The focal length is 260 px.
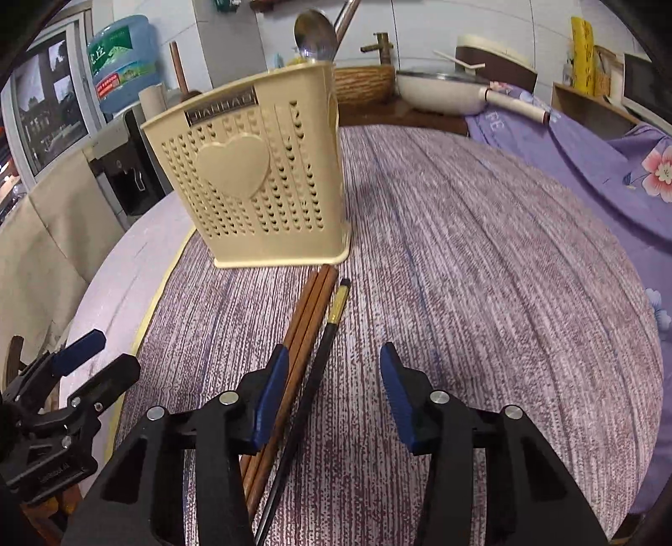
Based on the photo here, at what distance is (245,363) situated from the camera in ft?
0.54

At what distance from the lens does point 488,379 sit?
0.13m

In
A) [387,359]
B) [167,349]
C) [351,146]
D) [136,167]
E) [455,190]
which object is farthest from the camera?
[136,167]

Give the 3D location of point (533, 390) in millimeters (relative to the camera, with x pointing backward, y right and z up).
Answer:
(-117, 125, -68)

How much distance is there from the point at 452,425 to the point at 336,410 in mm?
88

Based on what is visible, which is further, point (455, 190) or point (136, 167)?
point (136, 167)

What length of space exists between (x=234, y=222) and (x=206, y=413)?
0.532ft

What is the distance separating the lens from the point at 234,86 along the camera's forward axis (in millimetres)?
108

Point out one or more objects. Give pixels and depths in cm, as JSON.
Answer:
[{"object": "brown chopsticks", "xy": [311, 311], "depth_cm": 18.1}, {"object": "tabletop", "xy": [482, 251], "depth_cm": 20.0}, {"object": "holder", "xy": [251, 177], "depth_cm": 15.8}]

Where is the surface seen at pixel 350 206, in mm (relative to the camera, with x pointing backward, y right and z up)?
(-273, 16, 83)

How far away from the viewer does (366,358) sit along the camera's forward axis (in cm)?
15.6

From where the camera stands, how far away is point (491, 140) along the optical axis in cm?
49.9

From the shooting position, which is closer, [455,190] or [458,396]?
[458,396]

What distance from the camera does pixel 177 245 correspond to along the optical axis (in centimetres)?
28.0

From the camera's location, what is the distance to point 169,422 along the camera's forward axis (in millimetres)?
62

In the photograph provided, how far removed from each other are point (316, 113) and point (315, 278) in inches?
4.79

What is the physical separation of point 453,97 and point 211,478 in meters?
0.76

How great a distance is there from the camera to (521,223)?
8.72 inches
